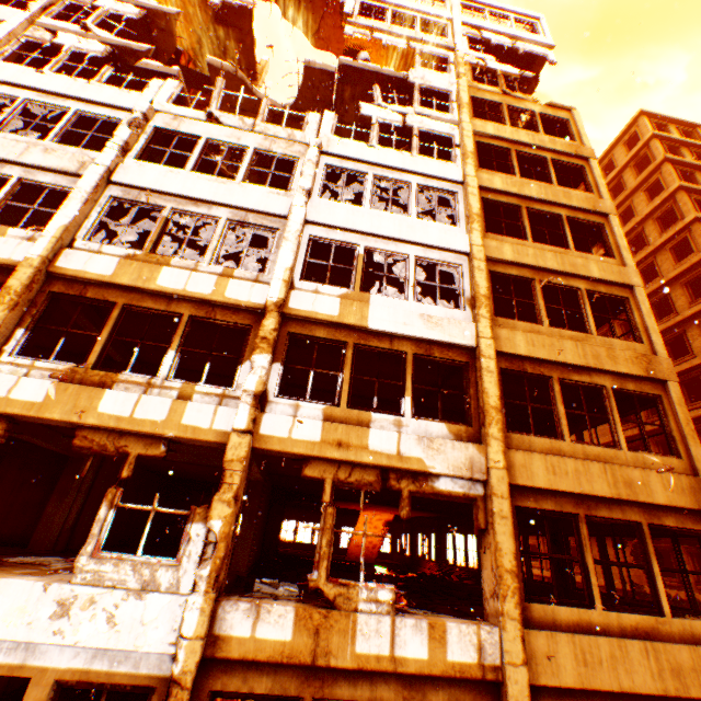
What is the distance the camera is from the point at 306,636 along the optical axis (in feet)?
17.5

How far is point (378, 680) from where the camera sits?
211 inches

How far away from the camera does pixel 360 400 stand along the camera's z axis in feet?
42.8

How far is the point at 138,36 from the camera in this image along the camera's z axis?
13.9 m

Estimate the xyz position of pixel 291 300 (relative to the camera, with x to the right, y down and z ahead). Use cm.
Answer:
(-135, -115, 806)

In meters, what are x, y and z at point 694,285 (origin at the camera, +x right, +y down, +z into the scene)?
(23.05, -4.36, 23.45)

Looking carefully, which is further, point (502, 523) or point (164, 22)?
point (164, 22)

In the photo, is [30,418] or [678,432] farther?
[678,432]

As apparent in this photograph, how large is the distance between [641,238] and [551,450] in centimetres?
2963

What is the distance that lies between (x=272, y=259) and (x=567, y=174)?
37.1ft

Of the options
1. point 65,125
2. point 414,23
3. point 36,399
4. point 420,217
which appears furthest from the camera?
point 414,23

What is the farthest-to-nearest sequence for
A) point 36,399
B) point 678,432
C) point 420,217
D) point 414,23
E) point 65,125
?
1. point 414,23
2. point 420,217
3. point 65,125
4. point 678,432
5. point 36,399

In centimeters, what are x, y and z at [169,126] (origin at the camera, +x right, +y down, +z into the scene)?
(-532, -658, 1029)

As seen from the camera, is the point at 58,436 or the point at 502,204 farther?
the point at 502,204

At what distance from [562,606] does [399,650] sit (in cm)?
309

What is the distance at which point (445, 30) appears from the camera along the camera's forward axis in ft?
54.3

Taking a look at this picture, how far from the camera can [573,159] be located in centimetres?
1302

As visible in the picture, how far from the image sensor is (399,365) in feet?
33.4

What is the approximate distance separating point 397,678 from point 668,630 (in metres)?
5.09

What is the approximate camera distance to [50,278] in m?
7.50

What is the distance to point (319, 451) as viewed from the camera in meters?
6.63

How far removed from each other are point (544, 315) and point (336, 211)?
6.23 meters

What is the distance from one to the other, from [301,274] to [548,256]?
23.4ft
